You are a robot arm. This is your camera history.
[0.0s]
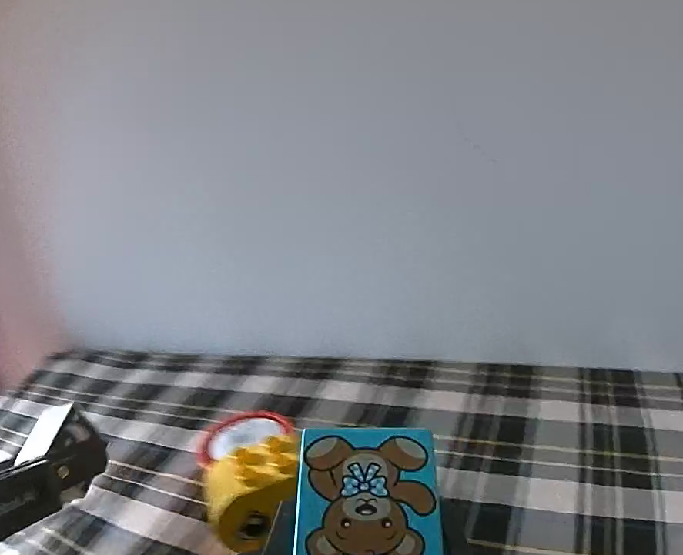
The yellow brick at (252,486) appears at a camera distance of 7.1 inches.
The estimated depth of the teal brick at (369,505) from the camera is 3.3 inches.
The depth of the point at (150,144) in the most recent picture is 14.7 inches.
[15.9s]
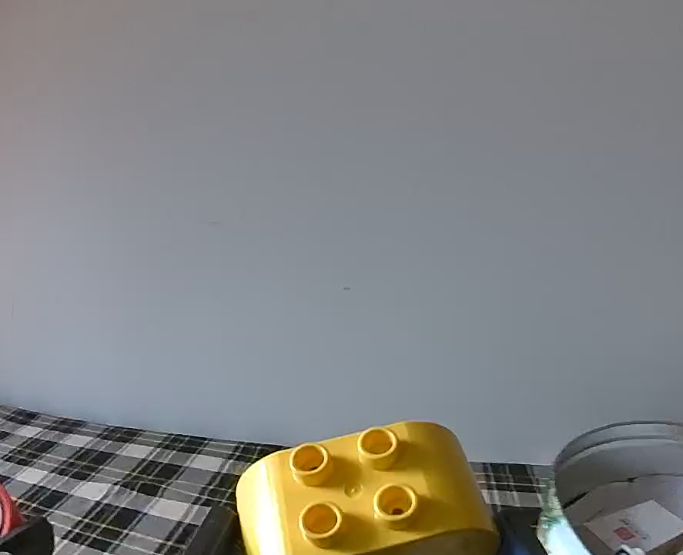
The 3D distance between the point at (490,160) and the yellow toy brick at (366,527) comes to 12.6 inches.
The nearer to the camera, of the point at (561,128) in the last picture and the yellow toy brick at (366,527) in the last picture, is the yellow toy brick at (366,527) in the last picture.
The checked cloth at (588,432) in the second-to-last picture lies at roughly 9.0 inches from the camera.
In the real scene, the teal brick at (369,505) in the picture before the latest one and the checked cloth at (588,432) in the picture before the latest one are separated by 7.9 inches, point to point.
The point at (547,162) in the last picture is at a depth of 13.3 inches.
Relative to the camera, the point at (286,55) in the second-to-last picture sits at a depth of 12.0 inches.
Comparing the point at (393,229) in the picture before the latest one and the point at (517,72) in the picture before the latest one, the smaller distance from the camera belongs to the point at (517,72) in the picture before the latest one.
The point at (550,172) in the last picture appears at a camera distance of 13.3 inches.
